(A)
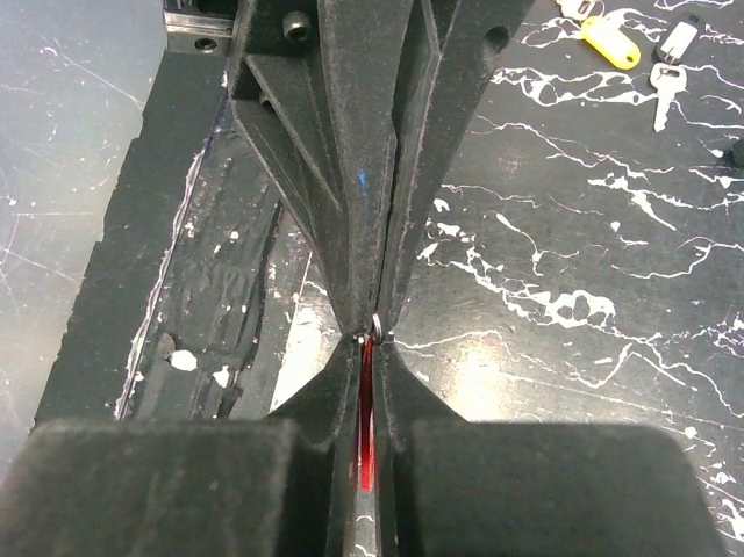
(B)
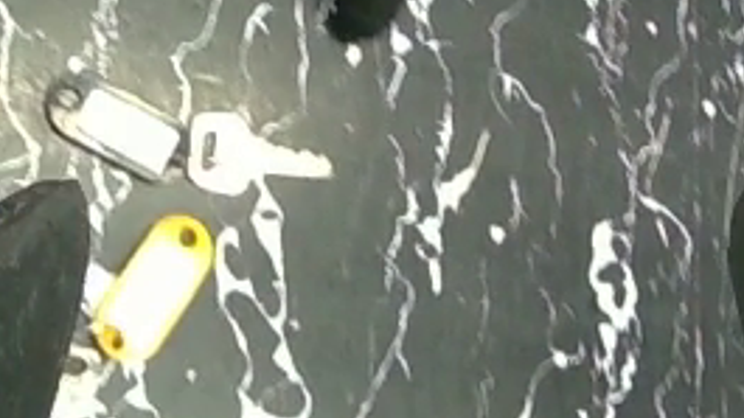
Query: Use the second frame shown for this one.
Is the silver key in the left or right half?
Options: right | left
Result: left
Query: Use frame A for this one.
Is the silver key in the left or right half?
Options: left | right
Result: right
